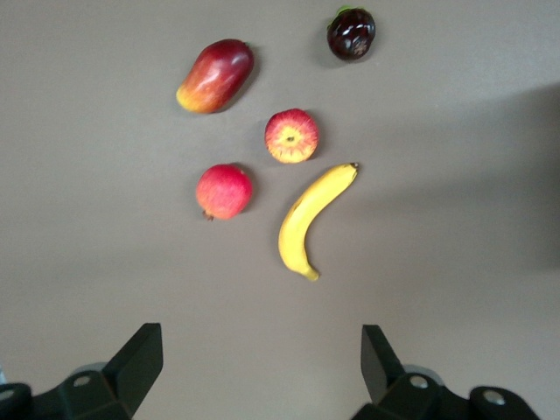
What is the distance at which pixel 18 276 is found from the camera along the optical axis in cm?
61.1

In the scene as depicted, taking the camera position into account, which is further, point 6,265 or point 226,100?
point 6,265

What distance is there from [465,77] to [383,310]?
0.365 metres

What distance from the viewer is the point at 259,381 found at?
2.007 feet

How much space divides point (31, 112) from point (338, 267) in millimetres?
548

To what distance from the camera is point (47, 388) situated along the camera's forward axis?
2.186 feet

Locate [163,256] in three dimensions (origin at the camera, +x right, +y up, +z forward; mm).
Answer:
(-202, -73, 572)

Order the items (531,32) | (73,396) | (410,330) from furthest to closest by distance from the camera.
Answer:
(410,330) > (531,32) > (73,396)

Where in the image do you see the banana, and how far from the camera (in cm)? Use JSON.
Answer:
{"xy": [311, 220], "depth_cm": 49.8}

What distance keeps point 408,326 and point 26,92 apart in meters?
0.716

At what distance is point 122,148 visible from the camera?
21.02 inches

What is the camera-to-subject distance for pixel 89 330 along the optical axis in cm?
62.4

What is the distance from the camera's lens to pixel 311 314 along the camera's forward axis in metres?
0.568

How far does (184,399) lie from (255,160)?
0.474 m

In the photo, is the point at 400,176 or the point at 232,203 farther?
the point at 400,176

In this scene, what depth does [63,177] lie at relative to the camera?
21.90 inches

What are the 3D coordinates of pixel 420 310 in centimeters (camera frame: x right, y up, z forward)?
(22.2, -15.6, 54.4)

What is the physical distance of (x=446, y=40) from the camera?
449mm
